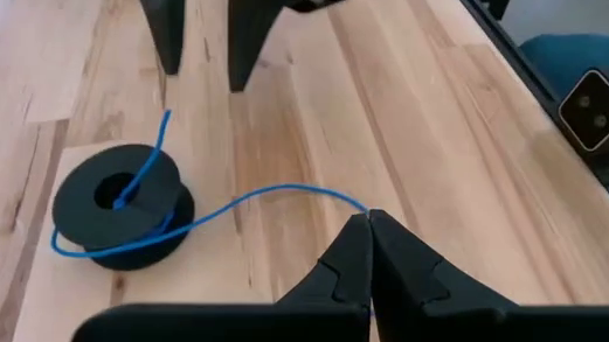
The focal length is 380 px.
How far into the scene is the spot at pixel x=53, y=160, counting from the camera (centimeters)? -> 28.9 cm.
Where along the depth axis is the spot at pixel x=303, y=167, counting from the camera (centimeters)? -> 28.2 cm.
Which lies at the greater depth: the spot at pixel x=117, y=5 or the spot at pixel x=247, y=64? -> The spot at pixel x=117, y=5.
What is the distance between the camera and the spot at pixel x=221, y=88 (centimeters)? -> 32.8 cm.
i need the depth for the spot at pixel x=241, y=298
[centimeters] -> 22.7 cm.
